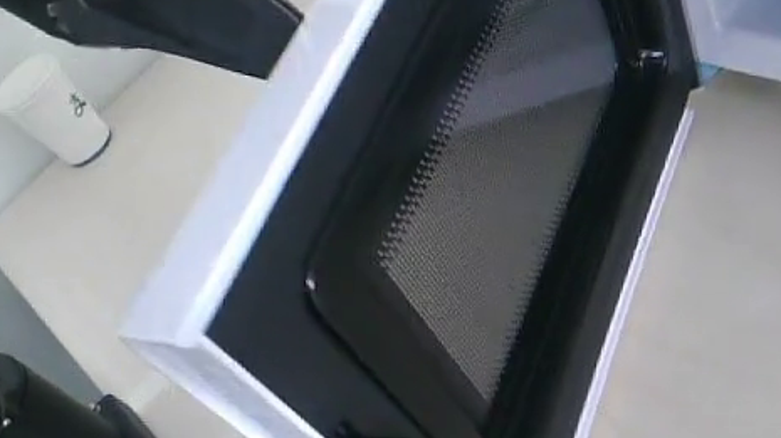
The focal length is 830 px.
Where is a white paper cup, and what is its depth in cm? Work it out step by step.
Pixel: (56, 109)
Edge pixels: (31, 137), (78, 90)
Size in the image = √((78 - 31)² + (137 - 90)²) = 66 px
Real size ≈ 6.6 cm
Distance from the camera = focal length × real size / size in the image = 830 × 6.6 / 66 = 83.0 cm
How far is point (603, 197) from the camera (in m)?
0.452
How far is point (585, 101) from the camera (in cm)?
44.7
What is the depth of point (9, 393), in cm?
46.3
